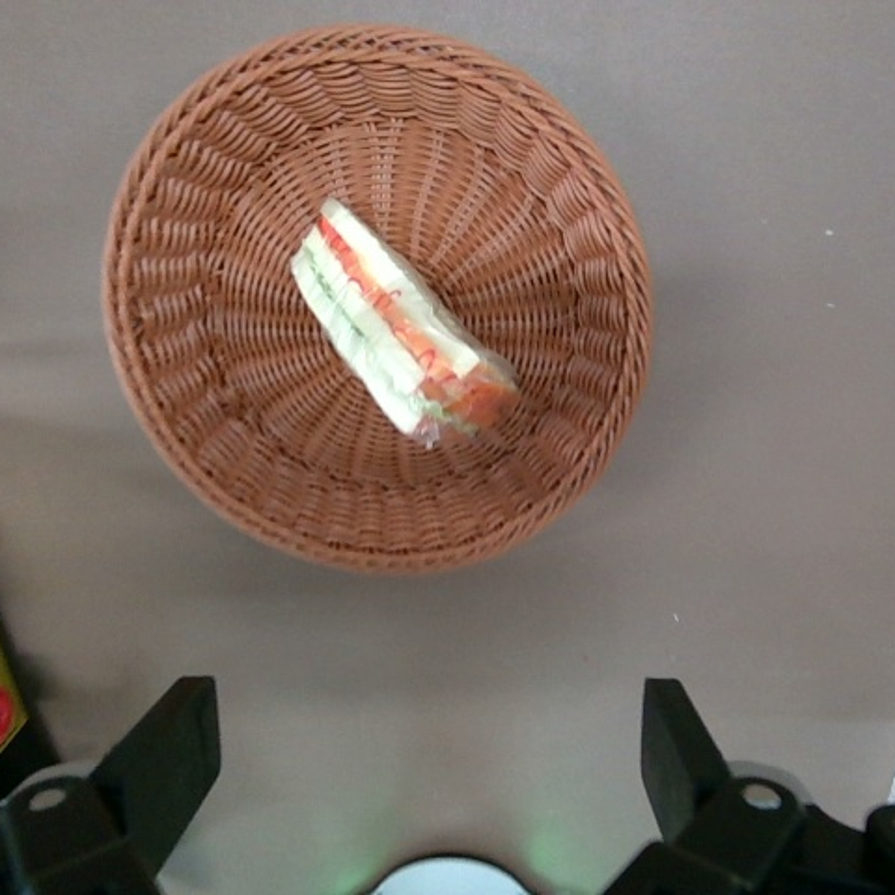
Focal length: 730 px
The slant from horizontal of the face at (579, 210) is 60°.
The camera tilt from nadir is 23°.
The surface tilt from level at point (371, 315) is 47°.
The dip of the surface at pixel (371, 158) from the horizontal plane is 2°.
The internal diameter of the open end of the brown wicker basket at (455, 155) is 0.273 metres.
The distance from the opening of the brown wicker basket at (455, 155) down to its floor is 0.045 metres.
